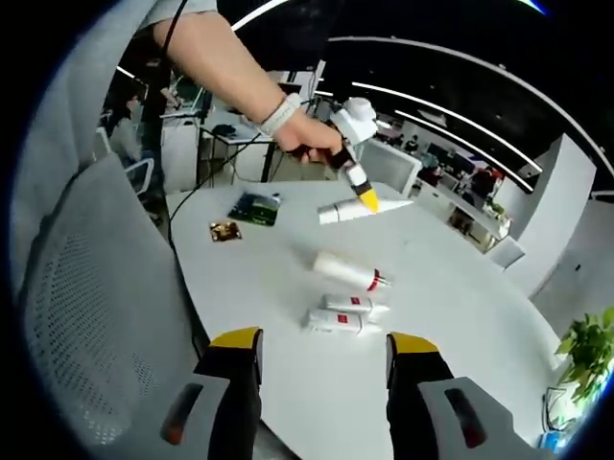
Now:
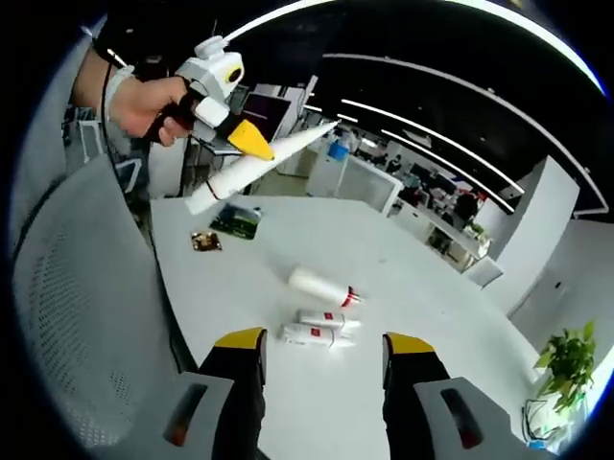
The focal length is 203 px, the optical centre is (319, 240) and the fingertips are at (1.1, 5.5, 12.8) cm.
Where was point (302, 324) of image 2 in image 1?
[328, 310]
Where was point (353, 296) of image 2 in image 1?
[379, 279]
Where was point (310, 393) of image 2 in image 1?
[336, 382]
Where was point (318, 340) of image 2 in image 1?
[345, 327]
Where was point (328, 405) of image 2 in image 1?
[355, 394]
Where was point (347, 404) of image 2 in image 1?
[375, 393]
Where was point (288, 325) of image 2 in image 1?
[313, 311]
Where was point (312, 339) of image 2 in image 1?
[339, 326]
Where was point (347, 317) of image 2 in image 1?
[374, 302]
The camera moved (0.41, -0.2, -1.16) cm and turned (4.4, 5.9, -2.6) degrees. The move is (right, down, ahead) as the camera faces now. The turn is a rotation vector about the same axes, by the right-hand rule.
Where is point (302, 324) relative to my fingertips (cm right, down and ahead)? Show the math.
In image 1: (328, 310)
Lens distortion: small
With the camera's turn undone = (328, 310) rotated by (-4.4, -5.9, 2.6) degrees = (303, 328)
Shift in y = 328 - 324 = 4 px, too small to triangulate
Depth by eye ≈ 29.8 cm
Right of the camera ≈ -2.7 cm
Down from the camera ≈ 13.2 cm
Offset = (right, down, depth) - fingertips = (-2.7, 13.2, 29.8) - (1.1, 5.5, 12.8) = (-3.8, 7.7, 17.0) cm
Is that point where the fingertips would close? no
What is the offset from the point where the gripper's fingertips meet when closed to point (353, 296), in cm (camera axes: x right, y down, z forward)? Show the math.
In image 1: (379, 279)
Lens distortion: small
With the camera's turn undone = (379, 279) rotated by (-4.4, -5.9, 2.6) degrees = (356, 297)
Shift in x = 356 - 353 = 3 px, too small to triangulate
Depth by eye ≈ 38.6 cm
Right of the camera ≈ 6.6 cm
Down from the camera ≈ 11.1 cm
Offset = (right, down, depth) - fingertips = (6.6, 11.1, 38.6) - (1.1, 5.5, 12.8) = (5.5, 5.6, 25.8) cm
Is that point where the fingertips would close? no
